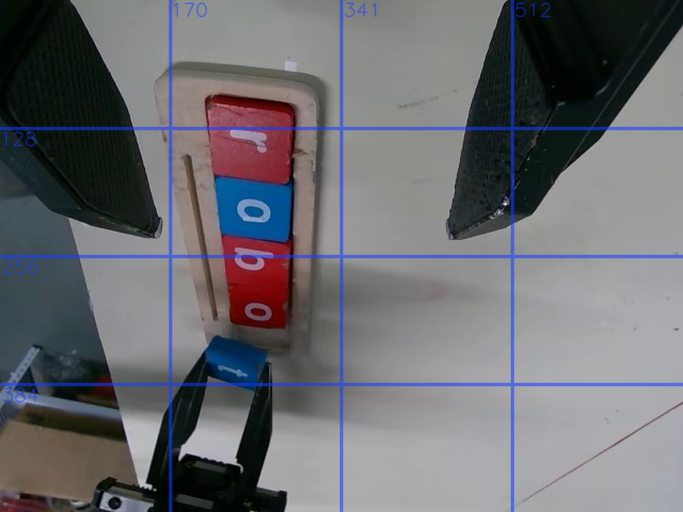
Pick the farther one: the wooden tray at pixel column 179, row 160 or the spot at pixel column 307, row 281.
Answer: spot at pixel column 307, row 281
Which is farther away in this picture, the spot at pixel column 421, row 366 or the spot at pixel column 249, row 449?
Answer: spot at pixel column 421, row 366
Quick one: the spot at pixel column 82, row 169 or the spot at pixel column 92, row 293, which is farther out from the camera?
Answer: spot at pixel column 92, row 293
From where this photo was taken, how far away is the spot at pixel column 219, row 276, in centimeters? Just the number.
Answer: 22.4
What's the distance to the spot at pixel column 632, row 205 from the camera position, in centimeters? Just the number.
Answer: 18.3
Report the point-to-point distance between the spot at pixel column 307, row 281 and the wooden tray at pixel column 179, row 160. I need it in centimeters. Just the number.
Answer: 8.7
